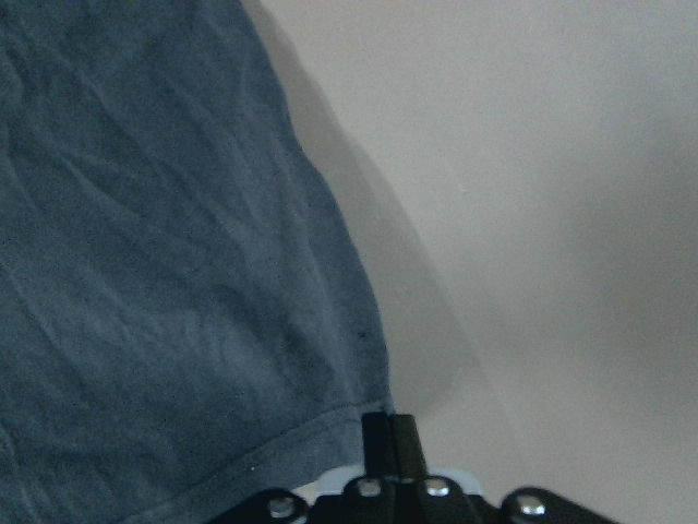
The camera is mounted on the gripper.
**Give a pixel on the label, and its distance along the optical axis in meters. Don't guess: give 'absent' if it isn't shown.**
absent

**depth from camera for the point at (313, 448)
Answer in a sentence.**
The depth of the point at (313, 448) is 0.19 meters.

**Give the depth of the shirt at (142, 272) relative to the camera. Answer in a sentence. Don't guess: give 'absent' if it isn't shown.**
Seen from the camera, the shirt at (142, 272) lies at a depth of 0.19 meters.

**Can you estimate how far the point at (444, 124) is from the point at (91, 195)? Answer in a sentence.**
The actual distance between the point at (91, 195) and the point at (444, 124) is close to 0.14 meters.

